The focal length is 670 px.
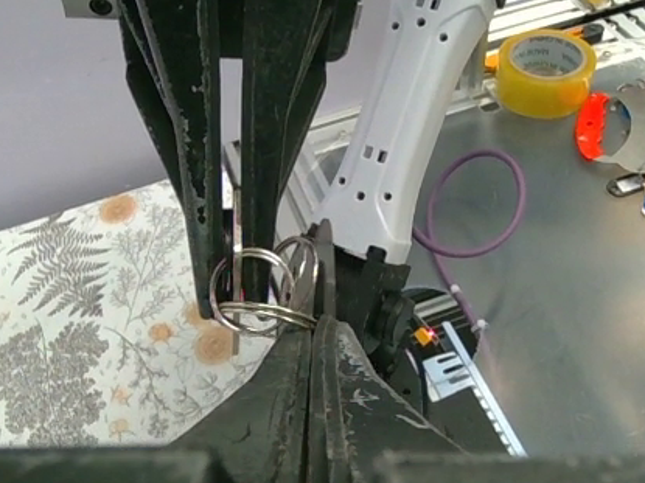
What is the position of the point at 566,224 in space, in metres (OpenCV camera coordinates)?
(0.236, -0.016, 0.644)

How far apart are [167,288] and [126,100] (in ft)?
0.645

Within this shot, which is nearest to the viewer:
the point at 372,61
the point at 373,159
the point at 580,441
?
the point at 373,159

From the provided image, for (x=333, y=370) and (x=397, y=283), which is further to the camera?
(x=397, y=283)

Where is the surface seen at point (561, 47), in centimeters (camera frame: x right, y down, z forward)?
(27.2, -22.0, 75.6)

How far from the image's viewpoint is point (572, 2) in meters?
0.889

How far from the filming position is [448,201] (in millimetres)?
679

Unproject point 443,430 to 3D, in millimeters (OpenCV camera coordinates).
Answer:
(95, 149, 520)

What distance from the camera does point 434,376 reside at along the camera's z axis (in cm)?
55.3

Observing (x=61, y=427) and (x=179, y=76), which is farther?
(x=61, y=427)

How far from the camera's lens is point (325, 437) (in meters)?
0.082

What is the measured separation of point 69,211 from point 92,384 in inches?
8.75

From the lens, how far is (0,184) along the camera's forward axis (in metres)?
0.695

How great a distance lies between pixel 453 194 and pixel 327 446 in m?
0.624

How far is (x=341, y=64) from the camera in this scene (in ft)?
2.456

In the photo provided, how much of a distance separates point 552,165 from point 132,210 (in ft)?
1.457

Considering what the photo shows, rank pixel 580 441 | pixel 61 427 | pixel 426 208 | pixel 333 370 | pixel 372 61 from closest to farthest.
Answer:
pixel 333 370, pixel 580 441, pixel 61 427, pixel 426 208, pixel 372 61

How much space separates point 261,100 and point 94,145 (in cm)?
61.7

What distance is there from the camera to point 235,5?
131mm

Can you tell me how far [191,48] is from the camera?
127mm

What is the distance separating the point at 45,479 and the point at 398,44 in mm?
437

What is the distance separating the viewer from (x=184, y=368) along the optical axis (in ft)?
1.906

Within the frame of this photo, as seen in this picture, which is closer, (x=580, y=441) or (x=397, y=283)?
(x=397, y=283)
